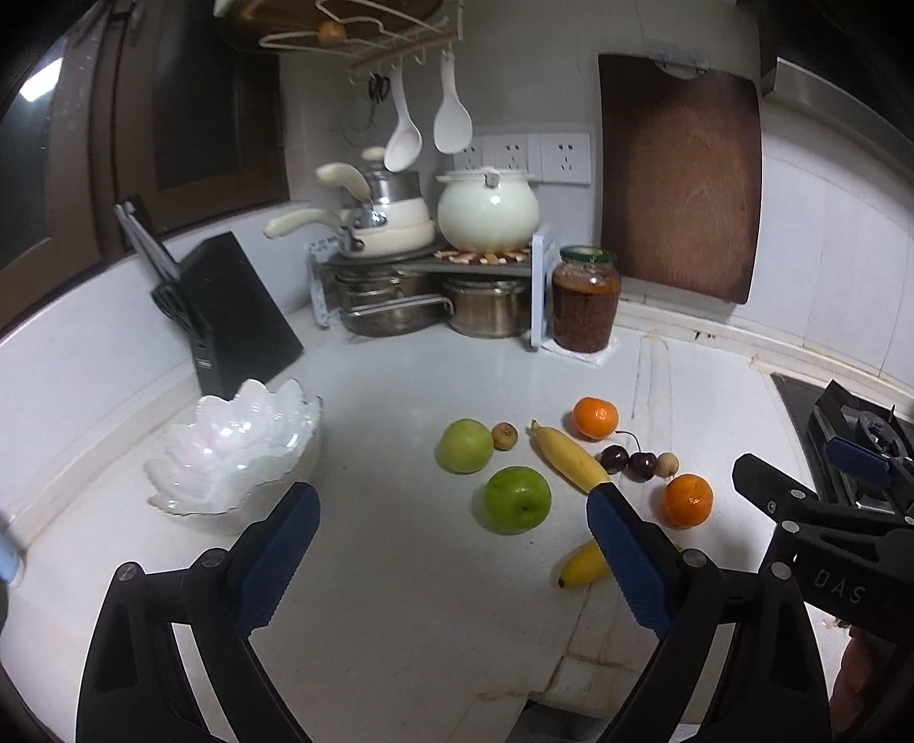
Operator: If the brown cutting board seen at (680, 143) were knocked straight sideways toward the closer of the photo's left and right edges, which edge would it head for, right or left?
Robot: right
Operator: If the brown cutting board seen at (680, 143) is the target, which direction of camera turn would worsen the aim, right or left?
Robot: left
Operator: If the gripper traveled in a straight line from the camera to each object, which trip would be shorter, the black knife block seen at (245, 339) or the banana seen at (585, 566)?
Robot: the banana
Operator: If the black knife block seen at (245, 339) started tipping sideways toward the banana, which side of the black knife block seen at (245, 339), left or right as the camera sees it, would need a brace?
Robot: right
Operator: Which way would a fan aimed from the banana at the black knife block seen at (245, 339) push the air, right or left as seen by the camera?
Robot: left
